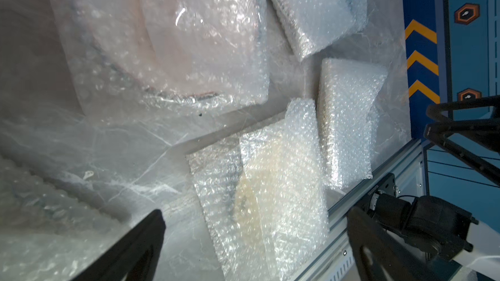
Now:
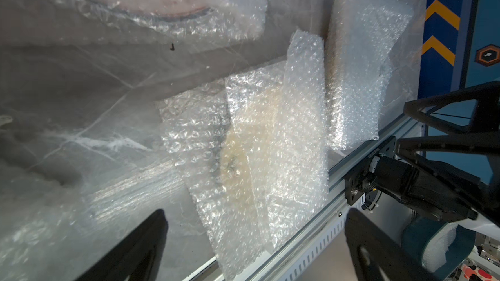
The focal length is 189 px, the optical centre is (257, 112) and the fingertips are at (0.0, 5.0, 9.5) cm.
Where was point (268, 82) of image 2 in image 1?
[271, 136]
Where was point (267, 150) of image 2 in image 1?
[272, 191]
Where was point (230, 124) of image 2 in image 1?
[243, 171]
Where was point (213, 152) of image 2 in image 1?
[230, 194]
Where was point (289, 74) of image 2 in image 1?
[287, 131]
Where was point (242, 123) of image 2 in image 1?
[252, 169]
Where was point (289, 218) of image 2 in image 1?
[293, 253]
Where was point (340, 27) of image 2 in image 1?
[327, 88]
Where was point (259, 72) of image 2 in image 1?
[264, 130]
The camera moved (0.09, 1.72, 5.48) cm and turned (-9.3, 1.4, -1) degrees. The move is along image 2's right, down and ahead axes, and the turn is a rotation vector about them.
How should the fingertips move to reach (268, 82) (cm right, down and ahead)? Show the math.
In image 1: (271, 136)
Lens distortion: small, but non-square pixels can throw off triangulation
Estimated depth ≈ 18.2 cm
Right of the camera ≈ 1.0 cm
Down from the camera ≈ -2.7 cm
Offset = (right, down, depth) − fingertips = (1.0, -2.7, 18.2) − (0.0, 5.0, 9.5) = (1.0, -7.7, 8.7) cm
Between the fingers? no
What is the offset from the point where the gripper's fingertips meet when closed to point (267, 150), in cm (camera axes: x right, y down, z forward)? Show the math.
In image 1: (272, 191)
Lens distortion: small
With the camera's turn undone = (272, 191) rotated by (9.3, -1.4, 1) degrees = (266, 157)
Shift in y = 157 − 150 = 7 px, too small to triangulate
Estimated depth ≈ 18.8 cm
Right of the camera ≈ 1.0 cm
Down from the camera ≈ 3.5 cm
Offset = (right, down, depth) − fingertips = (1.0, 3.5, 18.8) − (0.0, 5.0, 9.5) = (1.0, -1.5, 9.3) cm
Between the fingers? no
